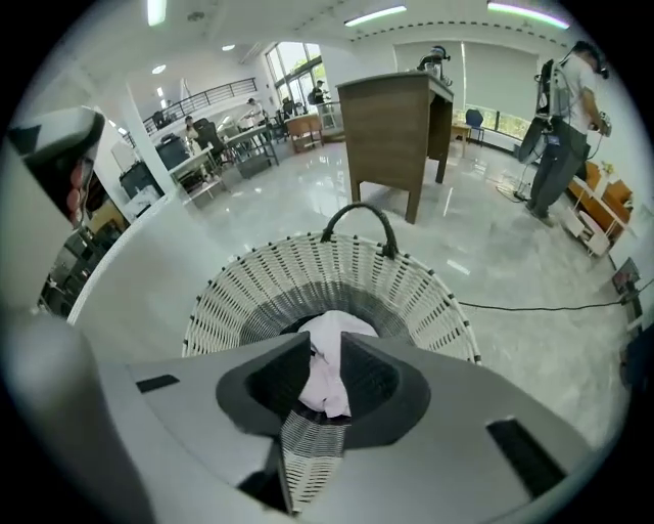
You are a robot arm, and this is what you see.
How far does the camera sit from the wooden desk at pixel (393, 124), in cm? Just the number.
54

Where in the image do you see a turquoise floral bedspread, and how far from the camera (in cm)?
not visible

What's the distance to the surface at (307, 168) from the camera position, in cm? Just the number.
206

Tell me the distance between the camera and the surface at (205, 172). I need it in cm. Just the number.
224

